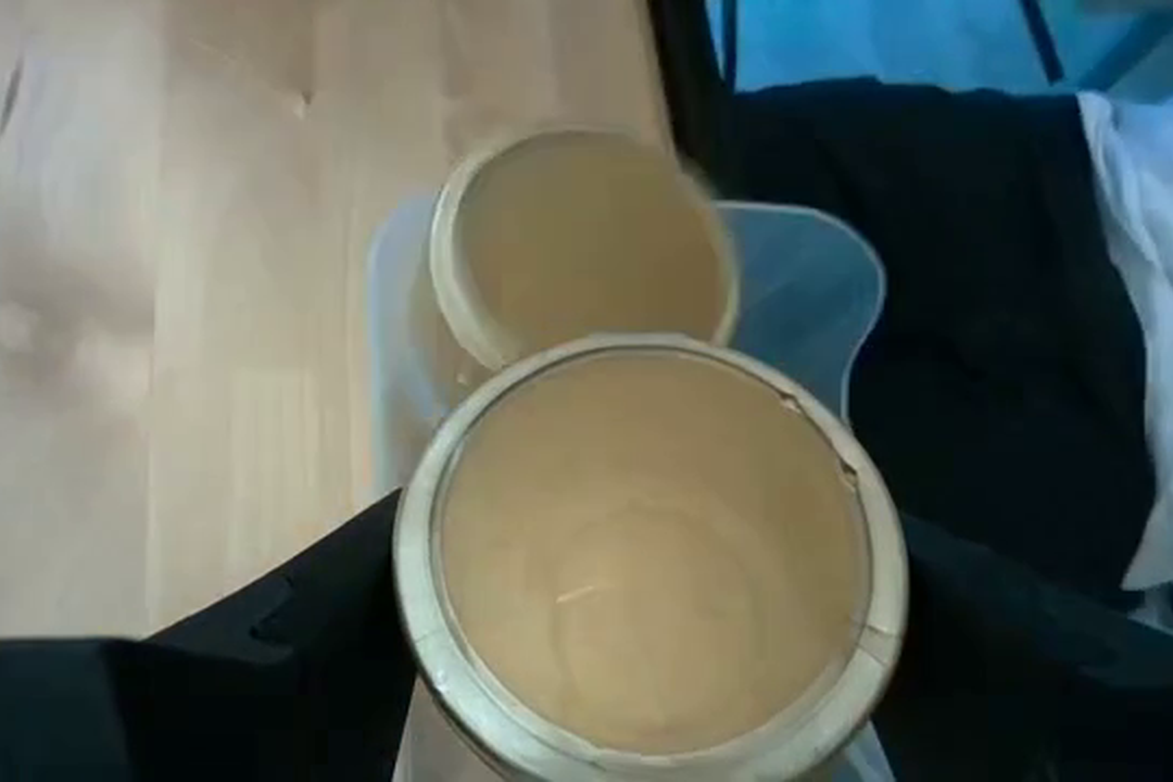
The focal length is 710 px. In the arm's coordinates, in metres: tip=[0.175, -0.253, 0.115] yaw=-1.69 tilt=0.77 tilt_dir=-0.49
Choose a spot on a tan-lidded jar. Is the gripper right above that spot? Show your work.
Tan-lidded jar: at (646, 565)
Where the gripper would land: (608, 521)
Offset right in the picture ≈ -0.007 m (as if seen from straight overhead; perspective puts the point's pixel right of the landing spot)
Offset up in the picture ≈ -0.010 m
Picture right, in the arm's axes = (cos(yaw), sin(yaw)) = (cos(-1.69), sin(-1.69)) = (-0.119, -0.993)
Picture up, in the arm's axes = (-sin(yaw), cos(yaw)) = (0.993, -0.119)
Move = offset right × picture right + offset up × picture up = -0.007 × (-0.119, -0.993) + (-0.010) × (0.993, -0.119) = (-0.009, 0.008) m
New position = tip + move = (0.175, -0.253) + (-0.009, 0.008) = (0.166, -0.245) m
Distance to move = √((-0.009)² + 0.008²) = 0.012 m
Lined up (within 0.02 m)? 0.012 < 0.02, so yes
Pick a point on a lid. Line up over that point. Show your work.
Lid: at (411, 570)
Where the gripper would land: (608, 521)
Offset right in the picture ≈ -0.034 m
Offset up in the picture ≈ -0.011 m
Picture right, in the arm's axes = (cos(yaw), sin(yaw)) = (cos(-1.69), sin(-1.69)) = (-0.119, -0.993)
Picture up, in the arm's axes = (-sin(yaw), cos(yaw)) = (0.993, -0.119)
Move = offset right × picture right + offset up × picture up = -0.034 × (-0.119, -0.993) + (-0.011) × (0.993, -0.119) = (-0.007, 0.035) m
New position = tip + move = (0.175, -0.253) + (-0.007, 0.035) = (0.168, -0.218) m
Distance to move = √((-0.007)² + 0.035²) = 0.036 m
Lined up before moving (within 0.02 m)? 0.036 ≥ 0.02, so no
